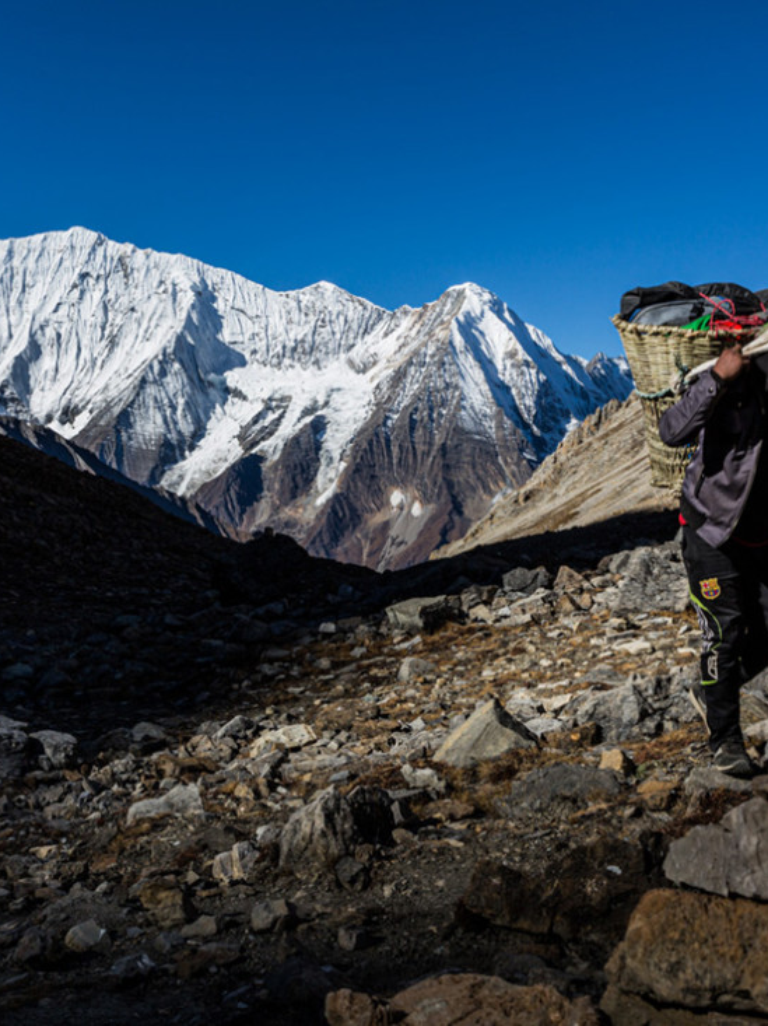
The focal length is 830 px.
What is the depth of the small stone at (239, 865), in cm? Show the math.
Edge pixels: (214, 878), (259, 851)
Physical span ≈ 27.2 cm
Span in the image = √((259 − 214)² + (878 − 851)²) = 52 px
Distance from the camera = focal length × physical span ÷ span in the image = 830 × 27.2 ÷ 52 = 434.2 cm
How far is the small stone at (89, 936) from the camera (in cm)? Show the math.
Edge pixels: (63, 939), (110, 939)
Physical span ≈ 20.9 cm
Span in the image = 110 − 63 = 47 px
Distance from the camera = focal length × physical span ÷ span in the image = 830 × 20.9 ÷ 47 = 369.1 cm
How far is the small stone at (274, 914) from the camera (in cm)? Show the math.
Edge pixels: (249, 915), (294, 915)
Physical span ≈ 19.7 cm
Span in the image = 294 − 249 = 45 px
Distance from the camera = focal length × physical span ÷ span in the image = 830 × 19.7 ÷ 45 = 363.4 cm
